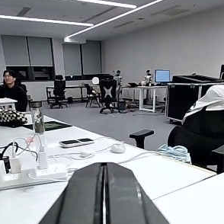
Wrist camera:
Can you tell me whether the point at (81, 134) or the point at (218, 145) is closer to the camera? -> The point at (81, 134)
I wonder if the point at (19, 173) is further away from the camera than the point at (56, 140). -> No
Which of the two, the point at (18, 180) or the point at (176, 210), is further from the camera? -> The point at (18, 180)
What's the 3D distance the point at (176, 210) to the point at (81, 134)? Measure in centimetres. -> ~80.4 centimeters
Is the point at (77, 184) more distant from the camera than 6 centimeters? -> Yes
